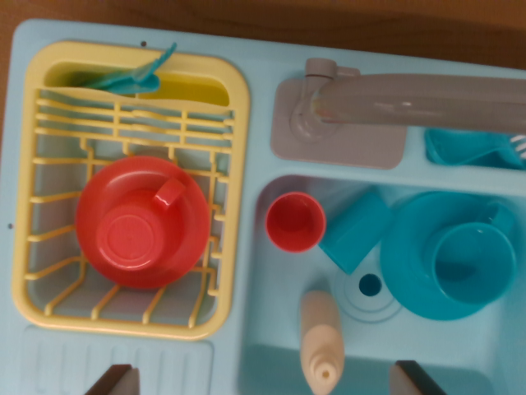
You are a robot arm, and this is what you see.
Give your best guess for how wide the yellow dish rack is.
The real-world width of the yellow dish rack is close to 5.5 in.
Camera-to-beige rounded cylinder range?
The beige rounded cylinder has a depth from the camera of 12.2 in.
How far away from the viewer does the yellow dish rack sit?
The yellow dish rack is at a depth of 14.1 in.
